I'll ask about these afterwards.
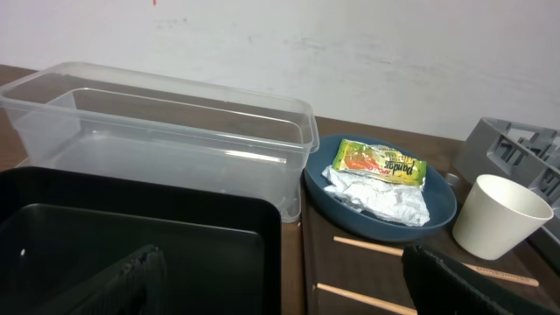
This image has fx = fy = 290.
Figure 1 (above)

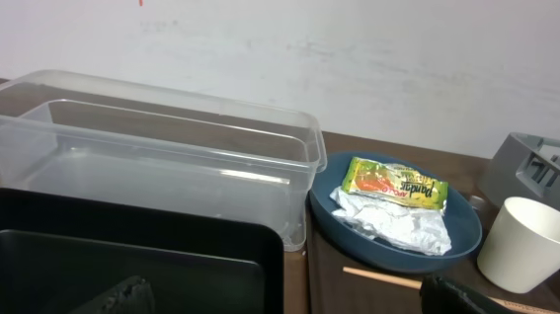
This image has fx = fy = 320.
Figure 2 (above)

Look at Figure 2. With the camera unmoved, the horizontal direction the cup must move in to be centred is left.
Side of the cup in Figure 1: right.
